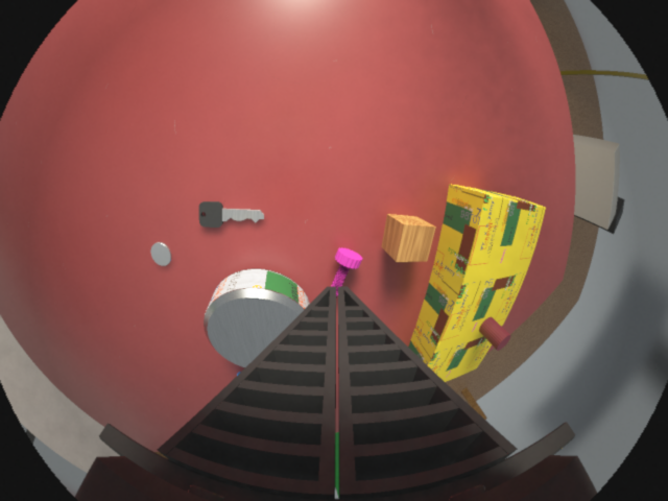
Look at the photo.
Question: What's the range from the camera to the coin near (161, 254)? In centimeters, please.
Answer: 13.9

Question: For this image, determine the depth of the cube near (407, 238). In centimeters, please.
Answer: 14.6

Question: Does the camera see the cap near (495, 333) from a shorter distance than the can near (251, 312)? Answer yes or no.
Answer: No

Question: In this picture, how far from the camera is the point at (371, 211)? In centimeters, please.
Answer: 16.3

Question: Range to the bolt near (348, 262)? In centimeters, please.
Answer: 15.5

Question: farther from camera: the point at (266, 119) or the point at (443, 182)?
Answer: point at (443, 182)

